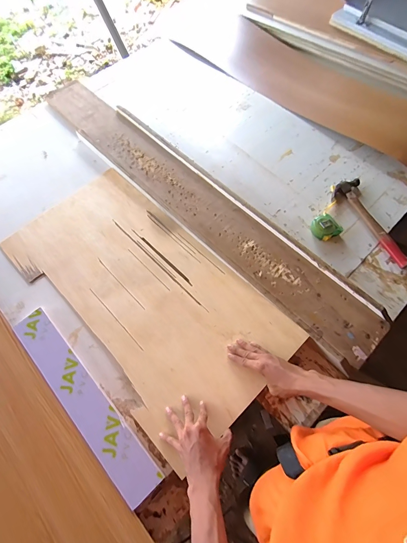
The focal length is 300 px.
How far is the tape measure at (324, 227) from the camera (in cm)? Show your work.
Edge pixels: (317, 216), (336, 236)
True size ≈ 7.7 cm
Apparent size = sqrt((336 - 317)^2 + (236 - 216)^2) = 28 px
Distance = focal length * true size / apparent size = 300 * 7.7 / 28 = 82.5 cm
